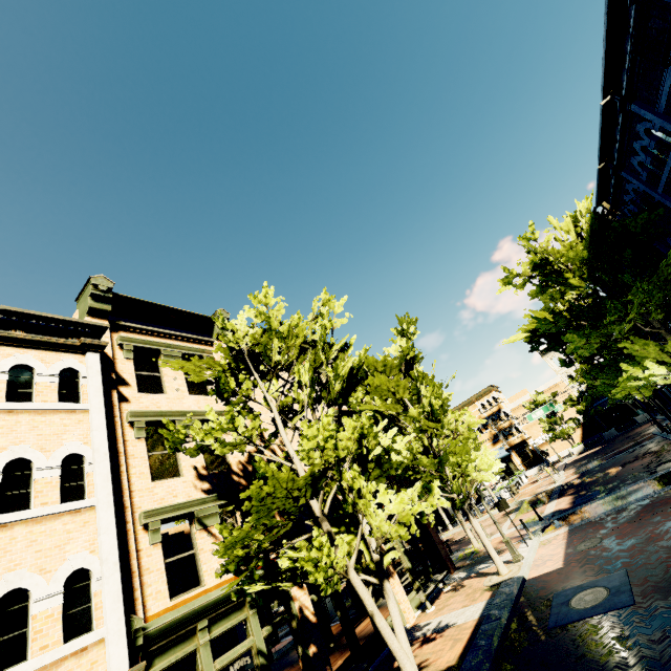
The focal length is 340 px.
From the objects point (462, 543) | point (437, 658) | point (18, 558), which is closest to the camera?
point (18, 558)

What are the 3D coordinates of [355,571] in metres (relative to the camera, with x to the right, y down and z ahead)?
(0.49, 5.70, 8.09)

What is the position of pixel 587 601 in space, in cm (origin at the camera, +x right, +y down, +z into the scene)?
(638, 672, 848)

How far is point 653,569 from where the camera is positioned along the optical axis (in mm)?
8352

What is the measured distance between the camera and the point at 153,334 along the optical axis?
43.2ft

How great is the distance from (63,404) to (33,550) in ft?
10.8

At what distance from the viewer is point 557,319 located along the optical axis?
42.8 ft

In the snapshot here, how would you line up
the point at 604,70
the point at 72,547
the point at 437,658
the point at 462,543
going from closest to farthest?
the point at 72,547, the point at 437,658, the point at 604,70, the point at 462,543

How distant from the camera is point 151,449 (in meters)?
10.4

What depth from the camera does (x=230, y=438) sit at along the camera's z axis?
12680mm

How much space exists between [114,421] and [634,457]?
2944 centimetres

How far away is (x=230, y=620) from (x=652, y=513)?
1427 centimetres

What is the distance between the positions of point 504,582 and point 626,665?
7.07 m

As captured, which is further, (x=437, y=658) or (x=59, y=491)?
(x=437, y=658)

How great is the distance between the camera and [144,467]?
387 inches

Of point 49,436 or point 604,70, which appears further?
point 604,70

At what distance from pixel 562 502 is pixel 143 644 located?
73.7 ft

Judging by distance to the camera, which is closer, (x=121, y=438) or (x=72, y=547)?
(x=72, y=547)

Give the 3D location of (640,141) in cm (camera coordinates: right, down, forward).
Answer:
(1123, -717, 1238)

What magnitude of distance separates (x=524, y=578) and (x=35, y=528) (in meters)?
14.4

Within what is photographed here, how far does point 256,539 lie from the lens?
23.6ft

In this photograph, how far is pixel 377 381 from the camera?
611 inches

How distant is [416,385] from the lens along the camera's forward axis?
53.3 ft
